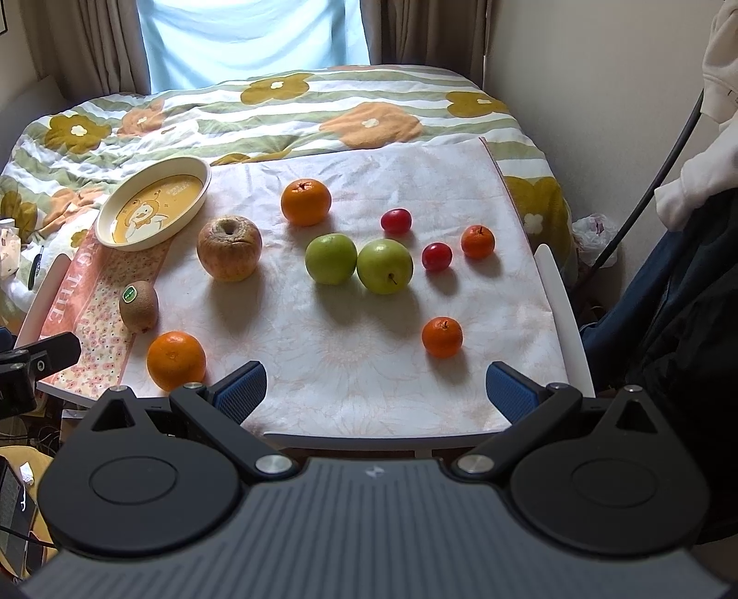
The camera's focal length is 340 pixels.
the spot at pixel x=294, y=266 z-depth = 14.7 inches
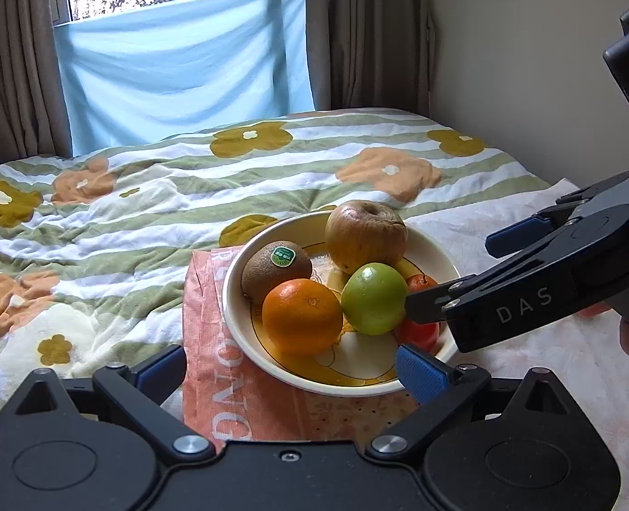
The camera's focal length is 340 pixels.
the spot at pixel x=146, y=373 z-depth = 3.9 inches
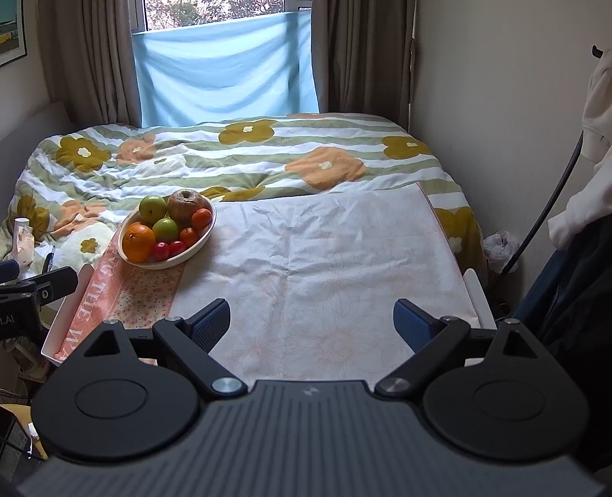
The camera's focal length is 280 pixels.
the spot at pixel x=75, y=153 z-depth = 39.1 inches
